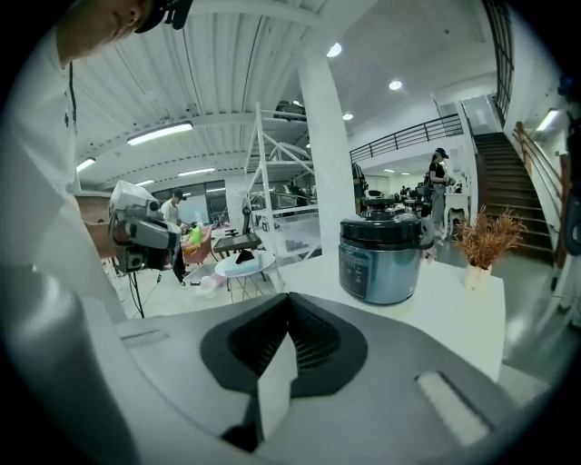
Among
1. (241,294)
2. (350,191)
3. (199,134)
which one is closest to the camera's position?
(350,191)

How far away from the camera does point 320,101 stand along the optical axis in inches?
36.35

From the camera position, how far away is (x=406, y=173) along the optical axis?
5037mm

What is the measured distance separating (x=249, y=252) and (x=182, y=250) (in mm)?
2191

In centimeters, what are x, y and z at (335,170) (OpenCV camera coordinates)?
(36.2, -46.0, 102.8)

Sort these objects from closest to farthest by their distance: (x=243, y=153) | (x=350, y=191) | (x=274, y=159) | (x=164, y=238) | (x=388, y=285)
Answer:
(x=164, y=238) → (x=388, y=285) → (x=350, y=191) → (x=274, y=159) → (x=243, y=153)

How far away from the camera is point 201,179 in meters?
4.528

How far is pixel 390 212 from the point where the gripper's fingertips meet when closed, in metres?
0.381

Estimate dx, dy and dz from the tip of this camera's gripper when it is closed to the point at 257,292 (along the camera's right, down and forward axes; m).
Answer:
(-0.431, 0.814, 1.587)

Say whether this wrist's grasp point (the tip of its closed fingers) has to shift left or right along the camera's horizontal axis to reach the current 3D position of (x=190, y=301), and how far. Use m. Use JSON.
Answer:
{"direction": "left", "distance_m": 1.382}

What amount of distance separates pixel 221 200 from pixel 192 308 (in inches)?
172.66

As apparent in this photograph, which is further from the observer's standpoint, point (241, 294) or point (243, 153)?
point (243, 153)

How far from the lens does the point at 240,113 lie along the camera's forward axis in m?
2.057

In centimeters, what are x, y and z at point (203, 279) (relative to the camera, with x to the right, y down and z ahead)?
(-118.4, 70.8, 163.2)

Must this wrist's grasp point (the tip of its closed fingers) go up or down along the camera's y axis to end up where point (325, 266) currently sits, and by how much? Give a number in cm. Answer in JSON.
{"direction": "down", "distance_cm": 13.5}

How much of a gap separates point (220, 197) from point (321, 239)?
489.8 cm

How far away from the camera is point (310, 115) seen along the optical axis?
104.1cm

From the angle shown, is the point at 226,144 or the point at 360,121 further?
the point at 360,121

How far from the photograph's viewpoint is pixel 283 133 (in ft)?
4.406

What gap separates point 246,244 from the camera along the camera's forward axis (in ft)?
5.979

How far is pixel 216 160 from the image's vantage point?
3917 mm

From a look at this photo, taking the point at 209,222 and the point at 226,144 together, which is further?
the point at 209,222

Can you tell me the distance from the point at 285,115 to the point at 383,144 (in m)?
6.609

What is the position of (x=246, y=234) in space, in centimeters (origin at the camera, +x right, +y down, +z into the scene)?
(-79.3, 13.0, 241.1)

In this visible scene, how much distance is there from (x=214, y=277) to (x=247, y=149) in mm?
3780

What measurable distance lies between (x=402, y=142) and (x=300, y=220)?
21.583 ft

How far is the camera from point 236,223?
5.133 metres
